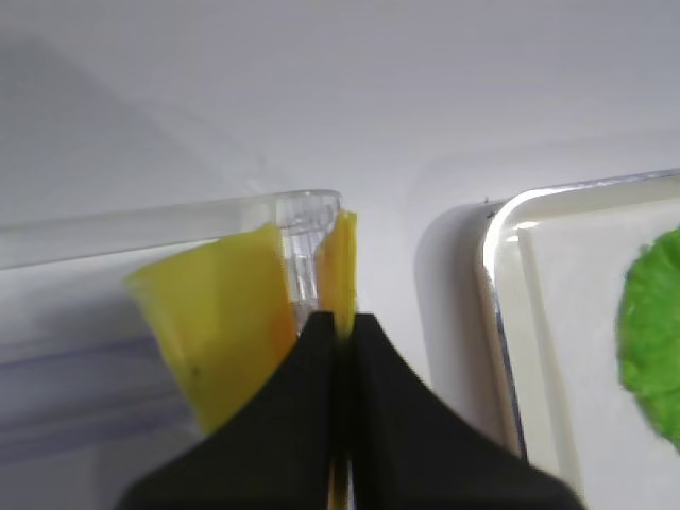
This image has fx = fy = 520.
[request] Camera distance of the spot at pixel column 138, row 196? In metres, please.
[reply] 0.200 metres
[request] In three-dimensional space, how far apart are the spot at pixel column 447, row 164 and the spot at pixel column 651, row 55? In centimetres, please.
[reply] 12.6 centimetres
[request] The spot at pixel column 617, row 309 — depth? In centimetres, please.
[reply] 23.6 centimetres
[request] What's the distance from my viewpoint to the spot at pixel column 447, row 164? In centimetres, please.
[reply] 23.0 centimetres
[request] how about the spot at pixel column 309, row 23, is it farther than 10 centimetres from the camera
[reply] yes
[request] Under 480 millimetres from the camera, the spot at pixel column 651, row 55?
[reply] yes
